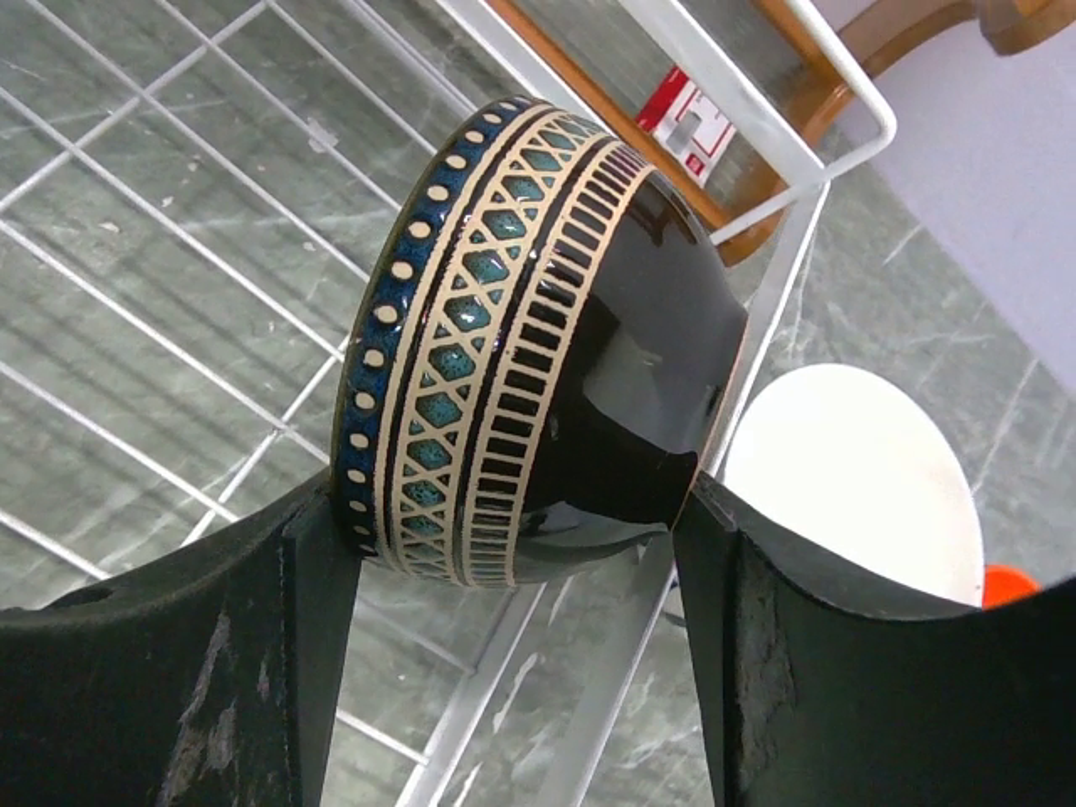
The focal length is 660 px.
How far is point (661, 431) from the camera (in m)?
0.119
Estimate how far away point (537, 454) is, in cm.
11.1
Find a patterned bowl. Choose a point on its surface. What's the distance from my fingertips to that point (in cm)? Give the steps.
Where the fingertips would meet: at (536, 473), depth ≈ 14.9 cm
Patterned bowl: at (547, 335), depth ≈ 10.7 cm
Forward = object depth − fingertip depth = 10.7 − 14.9 = -4.2 cm
Right of the fingertips ≈ 0.3 cm
Down from the fingertips ≈ -2.7 cm
Distance = √(forward² + right² + down²) = √((-4.2)² + 0.3² + (-2.7)²) = 5.0 cm
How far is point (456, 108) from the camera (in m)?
0.288
